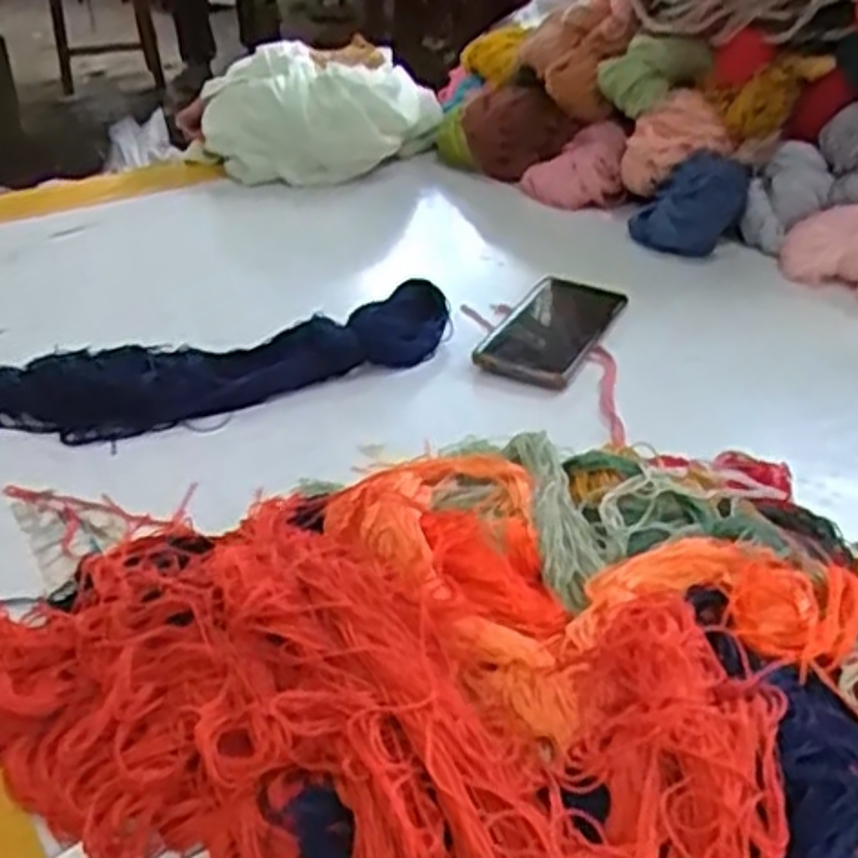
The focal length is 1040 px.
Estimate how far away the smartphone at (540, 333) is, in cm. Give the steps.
Edge pixels: (472, 360), (626, 296)
Real span across the view ≈ 13.1 cm
Span in pixels = √((626 − 472)² + (360 − 296)²) = 167 px
Distance from the camera = focal length × real span ÷ span in pixels = 1040 × 13.1 ÷ 167 = 81.6 cm
